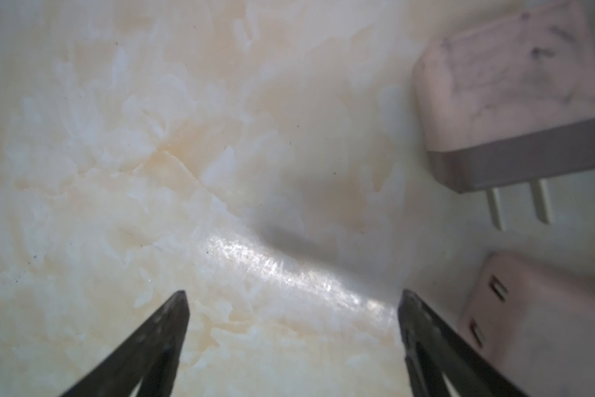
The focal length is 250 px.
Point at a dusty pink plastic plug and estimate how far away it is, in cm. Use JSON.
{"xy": [512, 84], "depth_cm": 6.9}
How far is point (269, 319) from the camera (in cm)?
12.8
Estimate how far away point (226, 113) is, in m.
0.124
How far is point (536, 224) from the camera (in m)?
0.092
